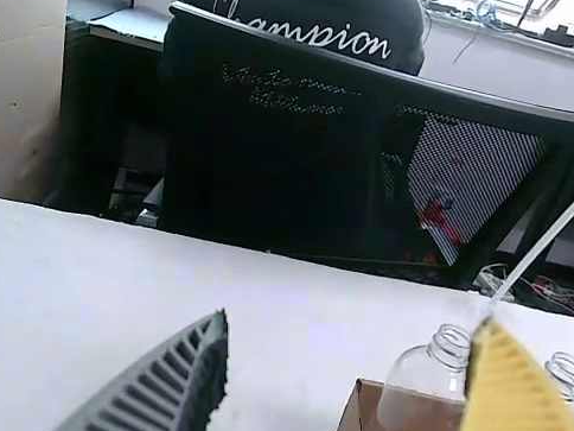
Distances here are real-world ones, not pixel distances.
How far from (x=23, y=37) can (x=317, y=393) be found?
109.1 cm

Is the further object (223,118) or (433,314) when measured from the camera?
(223,118)

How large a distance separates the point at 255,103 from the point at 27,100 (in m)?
0.87

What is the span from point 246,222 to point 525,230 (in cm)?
174.9

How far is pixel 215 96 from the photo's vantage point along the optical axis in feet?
1.90

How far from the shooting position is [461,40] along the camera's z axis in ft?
7.17

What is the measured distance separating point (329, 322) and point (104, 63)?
62.19 inches

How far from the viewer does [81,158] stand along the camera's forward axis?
5.568 ft

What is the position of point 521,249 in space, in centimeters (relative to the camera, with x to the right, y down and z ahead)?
(91.7, 13.4, 213.0)

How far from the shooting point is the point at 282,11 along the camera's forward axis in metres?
0.87

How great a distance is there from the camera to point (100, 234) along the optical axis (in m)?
0.47

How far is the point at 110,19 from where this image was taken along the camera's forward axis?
5.512 feet

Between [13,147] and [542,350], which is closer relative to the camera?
[542,350]

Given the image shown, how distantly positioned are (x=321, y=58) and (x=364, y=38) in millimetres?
426

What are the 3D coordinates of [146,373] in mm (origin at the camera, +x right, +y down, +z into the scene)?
(-25, 28, 96)

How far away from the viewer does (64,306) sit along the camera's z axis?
376mm

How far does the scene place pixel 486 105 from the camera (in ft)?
1.72

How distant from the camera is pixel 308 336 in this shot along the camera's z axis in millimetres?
412

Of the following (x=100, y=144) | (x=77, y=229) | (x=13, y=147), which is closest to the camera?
(x=77, y=229)

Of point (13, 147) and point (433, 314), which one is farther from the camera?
point (13, 147)

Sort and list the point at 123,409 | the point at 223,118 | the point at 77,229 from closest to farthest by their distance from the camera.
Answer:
1. the point at 123,409
2. the point at 77,229
3. the point at 223,118

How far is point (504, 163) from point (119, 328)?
1.500 feet

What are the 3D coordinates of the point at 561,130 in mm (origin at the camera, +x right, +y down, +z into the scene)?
(282, -88, 560)
